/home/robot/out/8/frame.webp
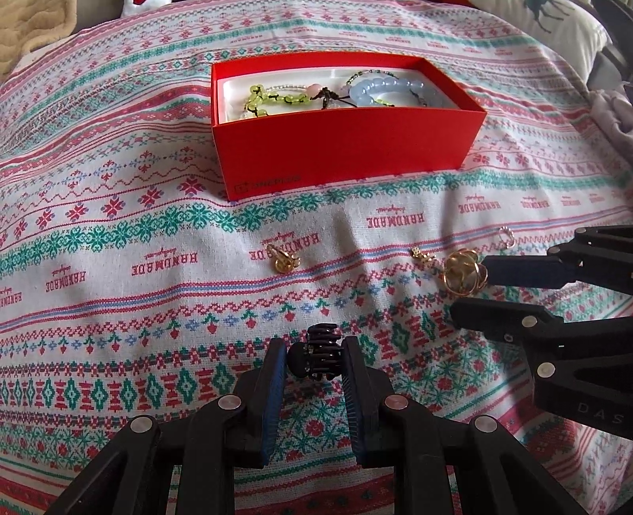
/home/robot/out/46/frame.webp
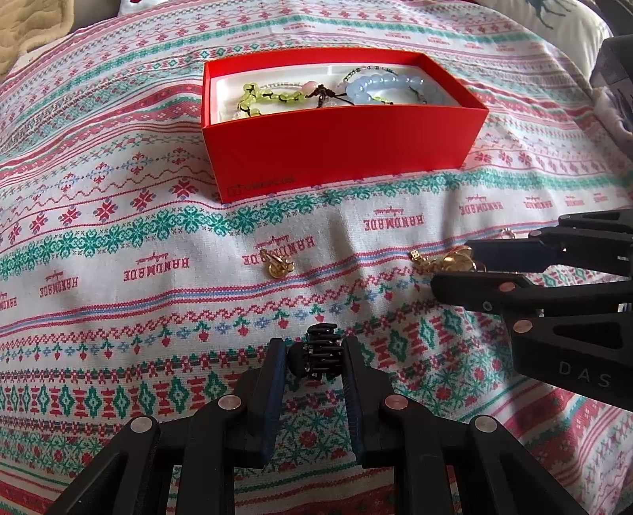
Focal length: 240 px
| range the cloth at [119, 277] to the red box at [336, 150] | 0.145 m |
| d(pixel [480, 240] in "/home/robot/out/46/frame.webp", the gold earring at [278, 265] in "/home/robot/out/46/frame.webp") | 0.118 m |
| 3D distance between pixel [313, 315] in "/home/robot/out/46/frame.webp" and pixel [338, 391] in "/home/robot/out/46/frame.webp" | 0.040 m |
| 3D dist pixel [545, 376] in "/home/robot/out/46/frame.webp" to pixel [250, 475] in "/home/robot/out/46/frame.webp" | 0.118 m |
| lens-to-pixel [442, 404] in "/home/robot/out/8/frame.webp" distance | 0.118 m |
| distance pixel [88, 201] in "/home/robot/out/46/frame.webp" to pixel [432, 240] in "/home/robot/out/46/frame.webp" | 0.229 m |
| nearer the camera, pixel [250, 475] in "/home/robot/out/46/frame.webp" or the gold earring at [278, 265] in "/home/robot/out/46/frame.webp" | pixel [250, 475] in "/home/robot/out/46/frame.webp" |
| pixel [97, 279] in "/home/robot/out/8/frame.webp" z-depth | 0.133 m |
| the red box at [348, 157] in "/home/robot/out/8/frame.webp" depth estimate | 0.173 m |
